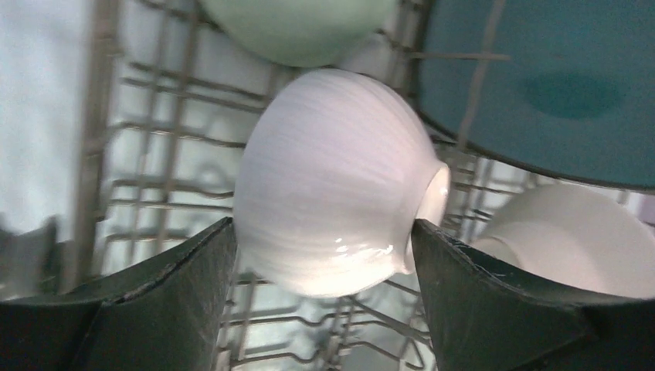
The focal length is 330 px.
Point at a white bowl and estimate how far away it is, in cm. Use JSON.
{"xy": [344, 175], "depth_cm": 12.2}
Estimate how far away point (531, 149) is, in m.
0.21
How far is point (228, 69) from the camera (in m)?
0.18
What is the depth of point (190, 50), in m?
0.16
